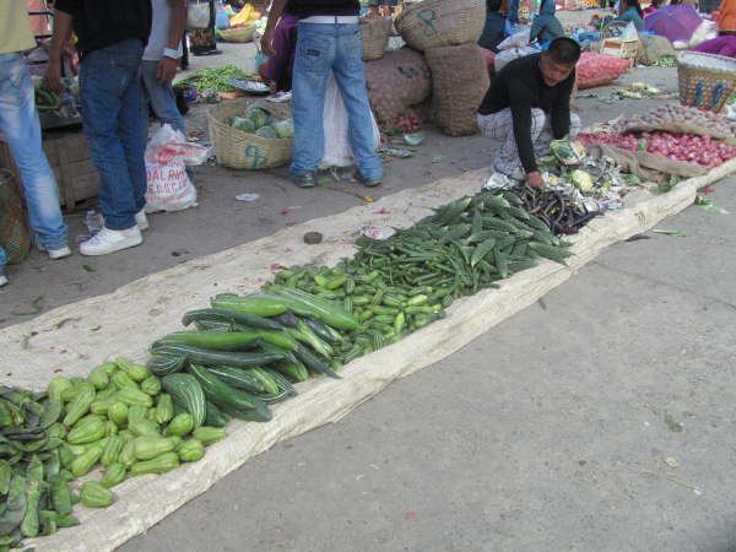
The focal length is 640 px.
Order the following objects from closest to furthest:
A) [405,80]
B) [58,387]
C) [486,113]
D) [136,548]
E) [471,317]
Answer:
[136,548]
[58,387]
[471,317]
[486,113]
[405,80]

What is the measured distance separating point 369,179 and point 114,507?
3.98m

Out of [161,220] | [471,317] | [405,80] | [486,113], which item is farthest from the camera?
[405,80]

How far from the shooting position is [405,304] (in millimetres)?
3412

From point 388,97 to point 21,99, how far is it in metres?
4.12

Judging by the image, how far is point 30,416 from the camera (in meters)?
2.51

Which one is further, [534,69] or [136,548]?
[534,69]

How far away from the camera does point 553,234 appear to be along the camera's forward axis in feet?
14.4

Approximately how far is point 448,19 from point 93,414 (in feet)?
19.3

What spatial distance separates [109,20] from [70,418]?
8.36 ft

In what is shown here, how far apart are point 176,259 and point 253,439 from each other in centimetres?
205

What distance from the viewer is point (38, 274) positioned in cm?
406

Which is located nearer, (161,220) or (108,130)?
(108,130)

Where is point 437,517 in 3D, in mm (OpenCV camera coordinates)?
(263, 915, 2412)

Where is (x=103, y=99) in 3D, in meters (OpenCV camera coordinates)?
(-1.68, -1.12, 4.05)

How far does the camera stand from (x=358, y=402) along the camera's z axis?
3.01 m

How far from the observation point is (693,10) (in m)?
14.1

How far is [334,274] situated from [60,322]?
1.50 meters

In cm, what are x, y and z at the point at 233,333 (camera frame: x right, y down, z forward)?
(-59, 25, 279)

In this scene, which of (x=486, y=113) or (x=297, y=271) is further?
(x=486, y=113)

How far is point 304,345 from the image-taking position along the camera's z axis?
9.76 ft

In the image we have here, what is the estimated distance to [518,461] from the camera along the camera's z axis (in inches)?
106

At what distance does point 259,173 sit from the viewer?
19.7 ft
